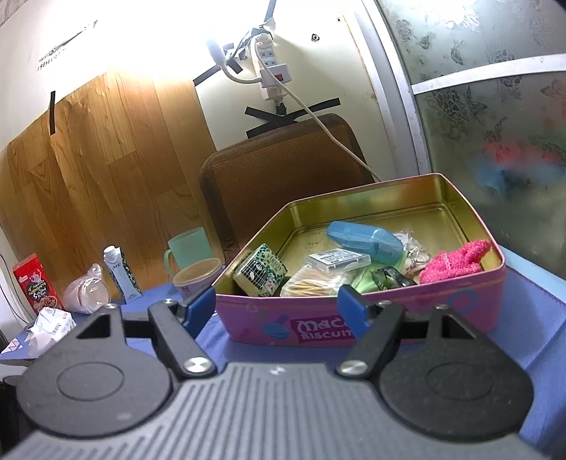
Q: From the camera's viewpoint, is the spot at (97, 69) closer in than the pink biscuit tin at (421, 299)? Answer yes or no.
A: No
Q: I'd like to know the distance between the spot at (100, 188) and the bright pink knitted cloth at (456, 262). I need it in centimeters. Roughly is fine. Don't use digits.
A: Seventy centimetres
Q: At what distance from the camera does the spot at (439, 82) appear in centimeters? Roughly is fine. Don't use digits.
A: Thirty-nine centimetres
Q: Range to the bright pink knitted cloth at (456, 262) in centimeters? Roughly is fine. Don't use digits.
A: Twenty centimetres
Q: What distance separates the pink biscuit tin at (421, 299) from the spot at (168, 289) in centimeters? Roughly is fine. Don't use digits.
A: Forty-eight centimetres
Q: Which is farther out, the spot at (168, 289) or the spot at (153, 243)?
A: The spot at (153, 243)
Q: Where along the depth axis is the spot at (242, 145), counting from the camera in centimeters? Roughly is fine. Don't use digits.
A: Fifty-five centimetres
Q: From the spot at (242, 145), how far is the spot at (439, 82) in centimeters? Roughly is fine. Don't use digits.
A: Forty-four centimetres
